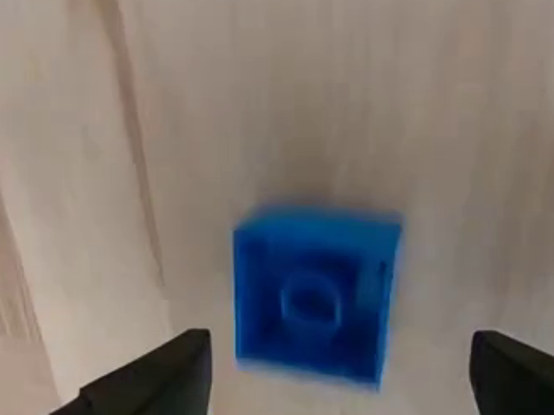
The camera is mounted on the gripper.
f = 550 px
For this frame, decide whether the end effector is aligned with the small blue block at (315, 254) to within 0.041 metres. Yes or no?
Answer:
yes
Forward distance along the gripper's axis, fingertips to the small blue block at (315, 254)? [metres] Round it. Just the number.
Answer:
0.01
